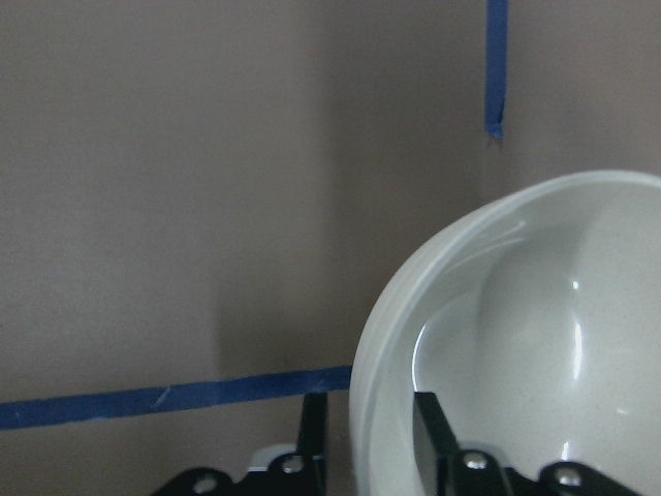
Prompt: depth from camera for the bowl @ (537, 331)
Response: ~209 mm

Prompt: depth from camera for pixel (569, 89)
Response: ~210 mm

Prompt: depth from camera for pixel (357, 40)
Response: ~186 mm

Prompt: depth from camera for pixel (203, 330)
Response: ~181 mm

